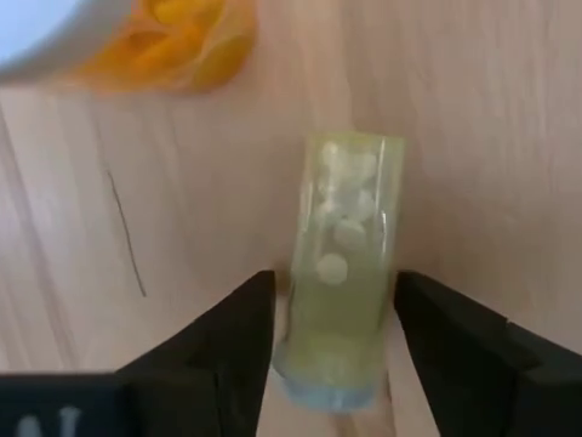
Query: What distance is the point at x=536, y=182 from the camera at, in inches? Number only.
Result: 3.6
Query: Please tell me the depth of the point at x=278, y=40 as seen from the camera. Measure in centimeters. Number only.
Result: 9.3
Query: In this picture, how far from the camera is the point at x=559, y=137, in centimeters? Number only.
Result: 8.9
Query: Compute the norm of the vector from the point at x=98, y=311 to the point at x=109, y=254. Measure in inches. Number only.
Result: 0.7
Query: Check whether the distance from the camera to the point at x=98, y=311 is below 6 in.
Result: Yes.
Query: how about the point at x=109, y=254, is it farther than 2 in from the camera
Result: Yes.
